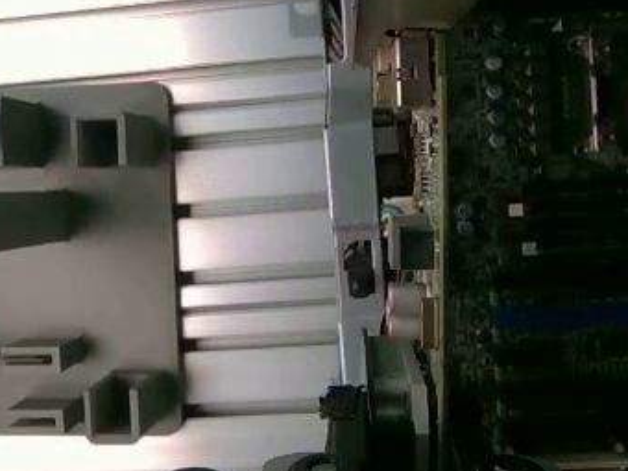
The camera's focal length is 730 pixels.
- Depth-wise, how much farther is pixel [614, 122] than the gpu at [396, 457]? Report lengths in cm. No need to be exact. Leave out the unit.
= 24
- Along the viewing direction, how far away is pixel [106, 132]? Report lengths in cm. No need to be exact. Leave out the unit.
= 41
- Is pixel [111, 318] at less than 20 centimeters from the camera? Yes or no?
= no
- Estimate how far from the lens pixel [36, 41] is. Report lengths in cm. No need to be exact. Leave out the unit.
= 44
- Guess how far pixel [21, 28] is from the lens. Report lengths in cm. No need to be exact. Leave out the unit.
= 44
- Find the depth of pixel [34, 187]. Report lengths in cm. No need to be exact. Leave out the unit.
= 44
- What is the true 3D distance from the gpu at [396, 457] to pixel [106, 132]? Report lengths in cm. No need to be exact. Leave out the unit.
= 32
